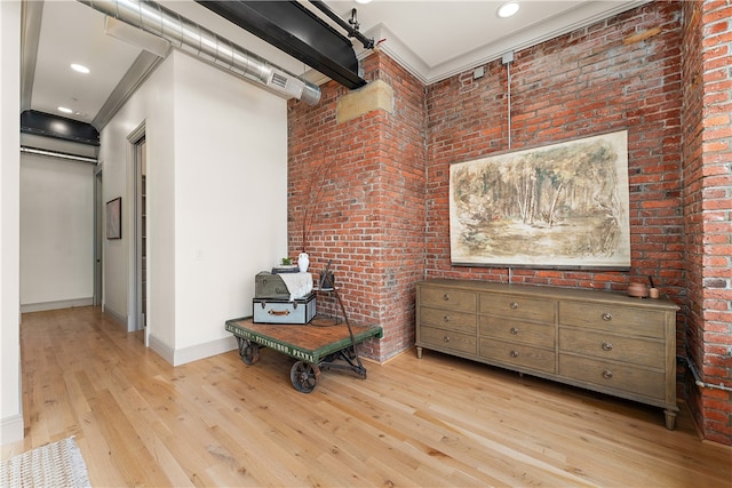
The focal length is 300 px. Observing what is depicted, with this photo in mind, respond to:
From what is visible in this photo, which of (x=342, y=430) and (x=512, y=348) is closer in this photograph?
(x=342, y=430)

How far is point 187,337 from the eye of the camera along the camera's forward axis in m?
3.13

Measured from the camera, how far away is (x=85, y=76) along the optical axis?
155 inches

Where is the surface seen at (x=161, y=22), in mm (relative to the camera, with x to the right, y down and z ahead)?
(-1543, -1677, 2256)

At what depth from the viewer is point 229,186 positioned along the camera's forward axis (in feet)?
11.5

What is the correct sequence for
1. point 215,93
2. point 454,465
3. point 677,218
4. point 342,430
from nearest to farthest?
point 454,465, point 342,430, point 677,218, point 215,93

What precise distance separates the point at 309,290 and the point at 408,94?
2.57m

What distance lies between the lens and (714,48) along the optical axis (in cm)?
183

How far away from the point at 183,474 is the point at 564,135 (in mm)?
3887

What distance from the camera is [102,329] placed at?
14.0ft

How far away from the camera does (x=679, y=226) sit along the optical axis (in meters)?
2.36

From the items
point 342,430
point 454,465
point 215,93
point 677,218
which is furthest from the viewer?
point 215,93

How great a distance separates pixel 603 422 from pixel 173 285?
388cm

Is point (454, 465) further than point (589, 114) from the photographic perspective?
No

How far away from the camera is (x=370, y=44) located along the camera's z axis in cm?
289

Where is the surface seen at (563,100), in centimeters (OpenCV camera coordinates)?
(190, -139, 287)

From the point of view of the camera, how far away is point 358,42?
10.1ft

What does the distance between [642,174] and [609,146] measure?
0.35m

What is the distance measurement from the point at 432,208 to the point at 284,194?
201cm

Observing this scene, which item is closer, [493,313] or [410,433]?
[410,433]

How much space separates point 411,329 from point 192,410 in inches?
89.7

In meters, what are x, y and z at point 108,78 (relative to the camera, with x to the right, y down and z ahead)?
(-3.44, -2.21, 3.99)

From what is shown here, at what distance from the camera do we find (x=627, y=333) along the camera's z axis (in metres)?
2.15
